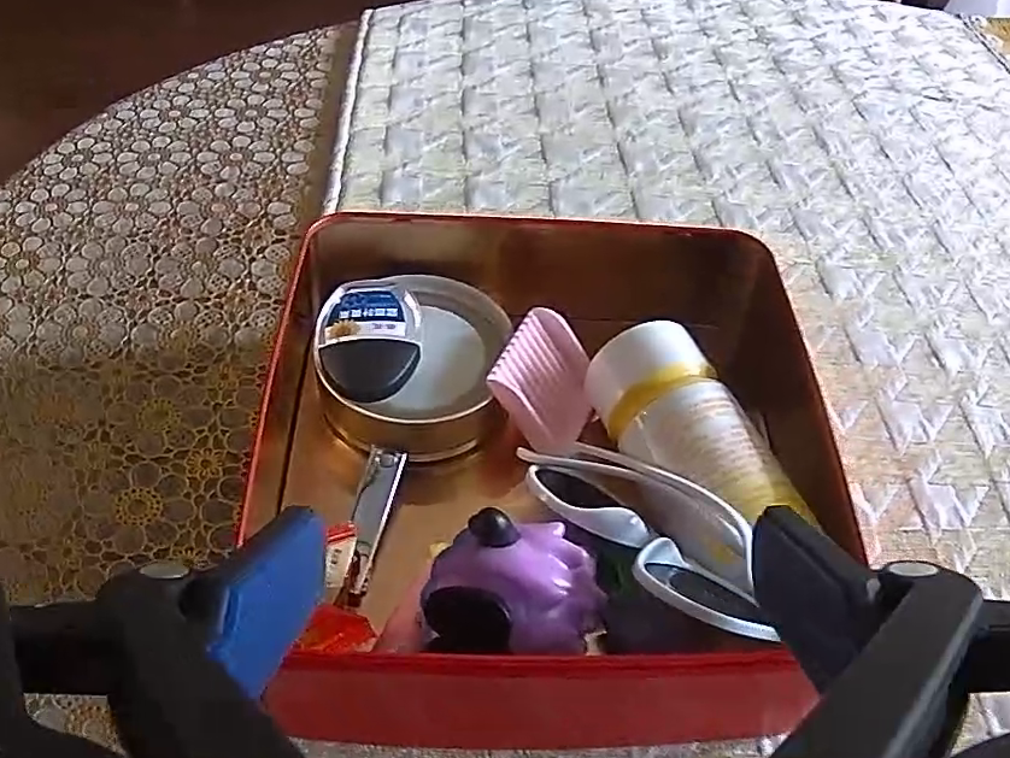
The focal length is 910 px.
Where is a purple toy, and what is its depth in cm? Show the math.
Location: (505, 588)
Edges: (428, 580), (596, 583)
Size in pixels = sqrt((596 - 428)^2 + (583 - 580)^2) = 168 px
Actual size: about 4.8 cm
Depth = focal length * actual size / size in pixels = 910 * 4.8 / 168 = 26.0 cm
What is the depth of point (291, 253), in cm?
42.6
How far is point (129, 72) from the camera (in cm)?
146.9
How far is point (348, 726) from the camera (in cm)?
24.3
